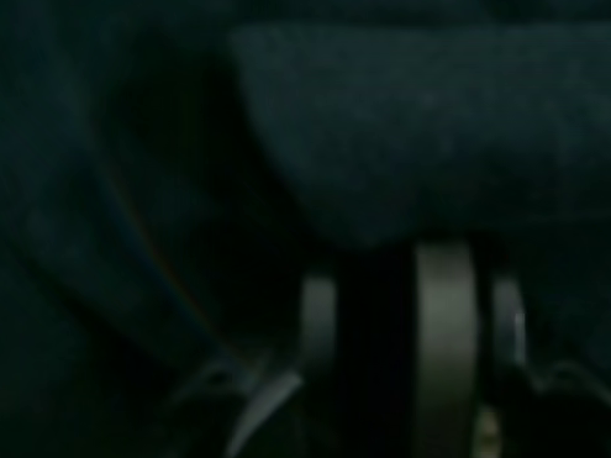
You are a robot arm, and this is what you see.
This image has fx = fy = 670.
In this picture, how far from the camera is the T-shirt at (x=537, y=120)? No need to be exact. 93 millimetres
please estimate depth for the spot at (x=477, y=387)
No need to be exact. 90 millimetres
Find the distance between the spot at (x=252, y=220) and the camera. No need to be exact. 111 millimetres
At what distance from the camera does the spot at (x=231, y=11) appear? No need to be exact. 110 millimetres
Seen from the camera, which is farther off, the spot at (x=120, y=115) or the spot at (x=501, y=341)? the spot at (x=120, y=115)
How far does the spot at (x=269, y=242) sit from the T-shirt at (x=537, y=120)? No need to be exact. 45 millimetres
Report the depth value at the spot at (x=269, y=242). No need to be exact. 111 millimetres
